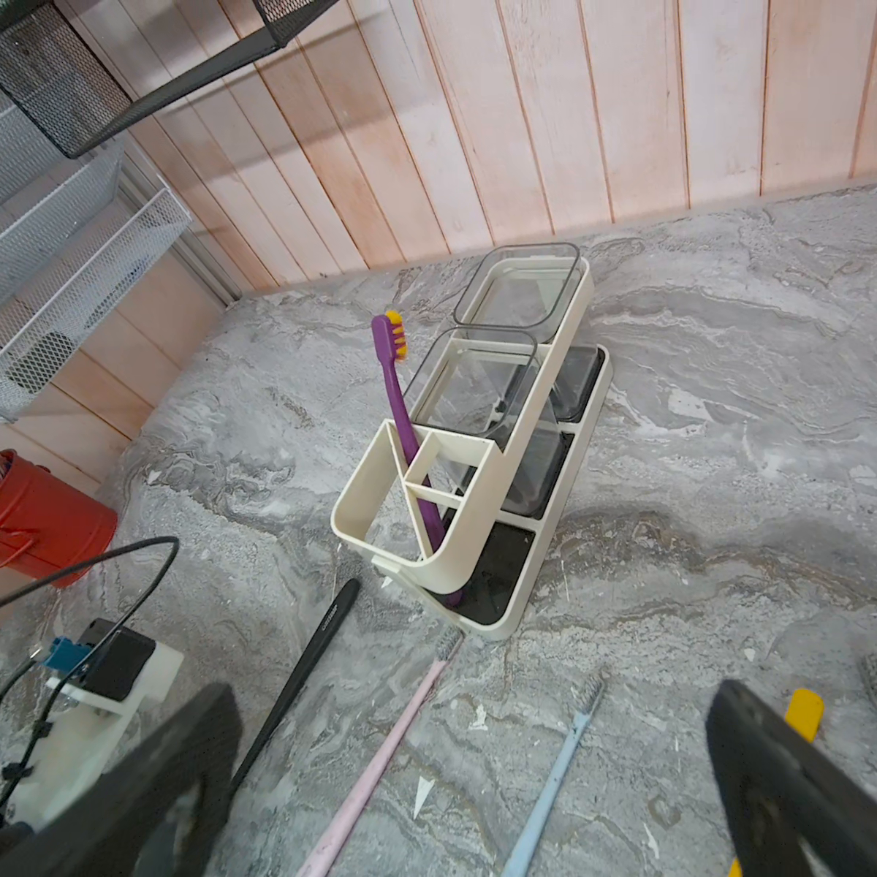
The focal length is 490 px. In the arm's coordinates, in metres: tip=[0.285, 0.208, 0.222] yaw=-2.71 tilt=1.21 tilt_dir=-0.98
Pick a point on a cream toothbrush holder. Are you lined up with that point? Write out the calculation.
Cream toothbrush holder: at (462, 525)
Going straight down, the gripper lands at: (649, 823)
Offset right in the image ≈ -0.053 m
Offset up in the image ≈ 0.107 m
Image right, in the arm's axes = (cos(yaw), sin(yaw)) = (cos(-2.71), sin(-2.71)) = (-0.908, -0.418)
Image up, in the arm's axes = (-sin(yaw), cos(yaw)) = (0.418, -0.908)
Move = offset right * image right + offset up * image up = -0.053 * (-0.908, -0.418) + 0.107 * (0.418, -0.908) = (0.093, -0.075) m
Goal = tip + move = (0.285, 0.208) + (0.093, -0.075) = (0.378, 0.133) m
Length of the move = sqrt(0.093^2 + (-0.075)^2) = 0.119 m
Lined up (within 0.02 m)? 0.119 >= 0.02, so no
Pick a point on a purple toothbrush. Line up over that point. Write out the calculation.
Purple toothbrush: at (403, 411)
Going straight down, the gripper lands at: (649, 823)
Offset right in the image ≈ -0.082 m
Offset up in the image ≈ 0.172 m
Image right, in the arm's axes = (cos(yaw), sin(yaw)) = (cos(-2.71), sin(-2.71)) = (-0.908, -0.418)
Image up, in the arm's axes = (-sin(yaw), cos(yaw)) = (0.418, -0.908)
Move = offset right * image right + offset up * image up = -0.082 * (-0.908, -0.418) + 0.172 * (0.418, -0.908) = (0.146, -0.122) m
Goal = tip + move = (0.285, 0.208) + (0.146, -0.122) = (0.431, 0.086) m
Length of the move = sqrt(0.146^2 + (-0.122)^2) = 0.190 m
Lined up to begin with (within 0.02 m)? 0.190 >= 0.02, so no
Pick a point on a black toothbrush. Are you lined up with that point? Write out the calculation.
Black toothbrush: at (302, 668)
Going straight down, the gripper lands at: (649, 823)
Offset right in the image ≈ -0.231 m
Offset up in the image ≈ 0.091 m
Image right, in the arm's axes = (cos(yaw), sin(yaw)) = (cos(-2.71), sin(-2.71)) = (-0.908, -0.418)
Image up, in the arm's axes = (-sin(yaw), cos(yaw)) = (0.418, -0.908)
Move = offset right * image right + offset up * image up = -0.231 * (-0.908, -0.418) + 0.091 * (0.418, -0.908) = (0.248, 0.014) m
Goal = tip + move = (0.285, 0.208) + (0.248, 0.014) = (0.533, 0.222) m
Length of the move = sqrt(0.248^2 + 0.014^2) = 0.248 m
Lined up (within 0.02 m)? 0.248 >= 0.02, so no
